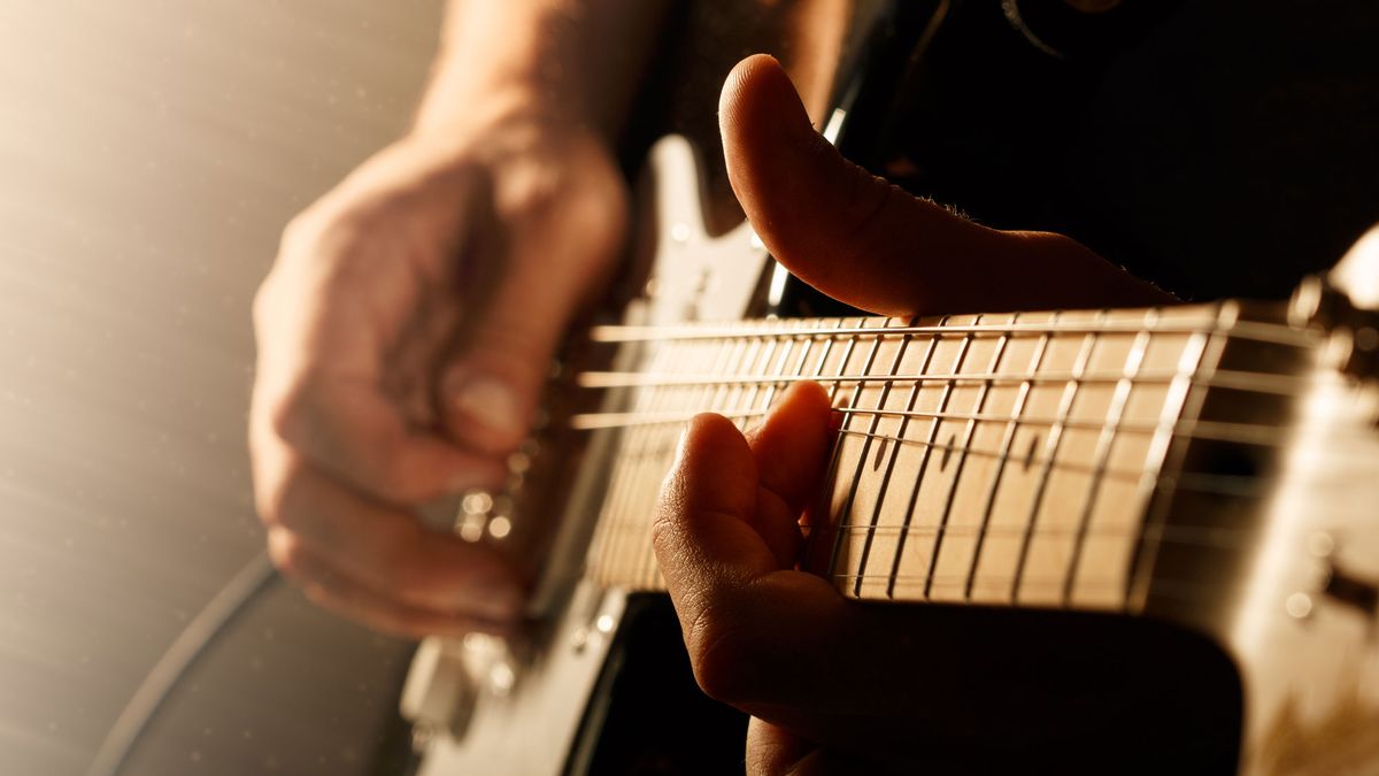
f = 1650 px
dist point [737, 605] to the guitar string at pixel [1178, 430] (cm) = 10.6
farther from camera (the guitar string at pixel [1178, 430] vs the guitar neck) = guitar neck
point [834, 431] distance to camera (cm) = 33.4
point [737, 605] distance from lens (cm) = 32.5
